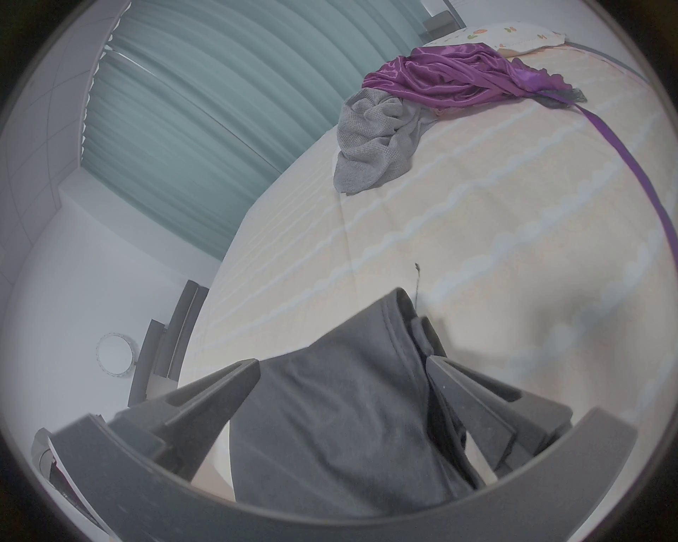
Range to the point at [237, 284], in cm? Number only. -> 51.9
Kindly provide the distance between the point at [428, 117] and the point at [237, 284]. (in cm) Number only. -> 63.2
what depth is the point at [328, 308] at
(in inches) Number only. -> 8.2
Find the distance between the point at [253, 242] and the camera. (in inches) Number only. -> 24.9
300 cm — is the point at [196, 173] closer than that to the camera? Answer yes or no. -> yes
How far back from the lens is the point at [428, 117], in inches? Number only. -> 9.9
